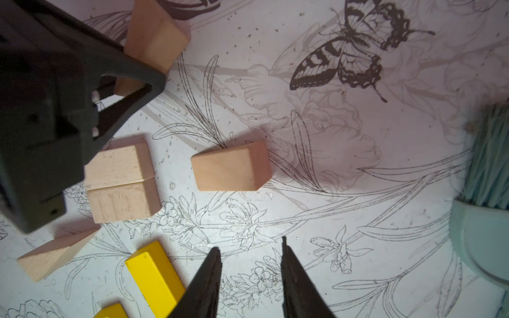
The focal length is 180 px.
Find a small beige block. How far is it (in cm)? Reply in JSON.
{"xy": [232, 169], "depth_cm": 13.0}
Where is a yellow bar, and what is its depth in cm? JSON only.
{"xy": [149, 265], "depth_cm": 15.9}
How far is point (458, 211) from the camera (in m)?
0.12
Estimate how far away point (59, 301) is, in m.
0.21
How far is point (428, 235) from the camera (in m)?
0.13
